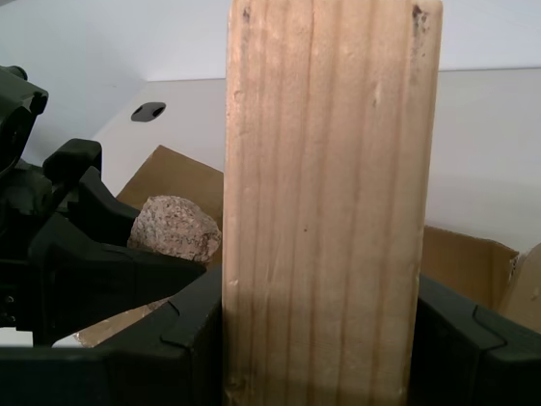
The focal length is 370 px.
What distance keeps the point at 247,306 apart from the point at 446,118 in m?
0.44

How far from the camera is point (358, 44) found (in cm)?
6.3

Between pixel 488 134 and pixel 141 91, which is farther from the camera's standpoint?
pixel 141 91

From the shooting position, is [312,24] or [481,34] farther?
[481,34]

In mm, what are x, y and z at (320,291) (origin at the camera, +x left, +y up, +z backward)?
(-9, -17, -70)

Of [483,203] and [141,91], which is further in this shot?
[141,91]

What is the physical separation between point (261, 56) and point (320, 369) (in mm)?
59

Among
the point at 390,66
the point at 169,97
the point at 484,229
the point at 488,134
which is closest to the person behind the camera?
the point at 390,66

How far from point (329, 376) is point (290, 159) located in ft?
0.14

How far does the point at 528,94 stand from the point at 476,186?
0.14 metres

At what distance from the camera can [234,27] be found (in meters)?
0.07

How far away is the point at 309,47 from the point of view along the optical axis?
6.4cm

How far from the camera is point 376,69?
6.3 centimetres

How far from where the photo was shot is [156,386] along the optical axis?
0.156 ft

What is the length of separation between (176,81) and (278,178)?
2.664 feet

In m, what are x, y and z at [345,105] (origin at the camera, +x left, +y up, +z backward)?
(-0.013, 0.017, -0.065)

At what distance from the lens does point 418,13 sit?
6.1 centimetres

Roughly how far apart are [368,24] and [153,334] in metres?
0.06

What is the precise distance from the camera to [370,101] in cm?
6.4

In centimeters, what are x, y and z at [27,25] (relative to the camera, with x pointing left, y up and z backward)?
(54.0, 39.4, -83.6)

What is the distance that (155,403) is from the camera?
0.05 metres

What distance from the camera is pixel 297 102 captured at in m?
0.07

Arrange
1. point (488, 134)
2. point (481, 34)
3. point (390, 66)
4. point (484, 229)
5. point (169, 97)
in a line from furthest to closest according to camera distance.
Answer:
point (169, 97) > point (481, 34) > point (488, 134) > point (484, 229) > point (390, 66)
